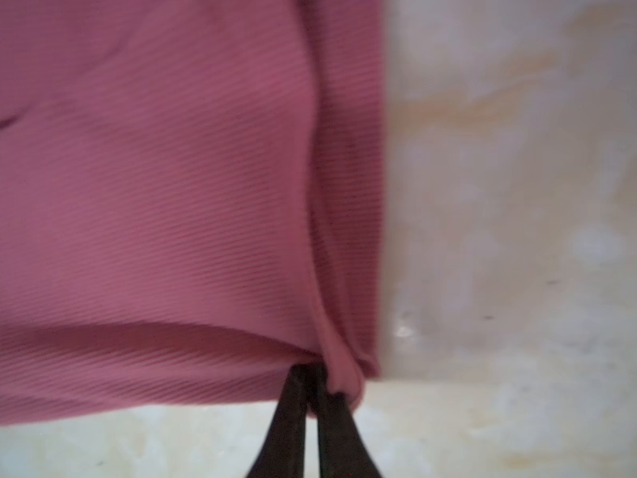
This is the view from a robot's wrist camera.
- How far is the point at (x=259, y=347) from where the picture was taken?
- 3.9in.
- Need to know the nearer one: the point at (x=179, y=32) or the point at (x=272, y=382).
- The point at (x=179, y=32).
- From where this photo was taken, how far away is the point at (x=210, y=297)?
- 3.6in.
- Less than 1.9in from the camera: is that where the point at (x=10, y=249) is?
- No.
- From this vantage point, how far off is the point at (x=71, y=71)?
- 2.8in.
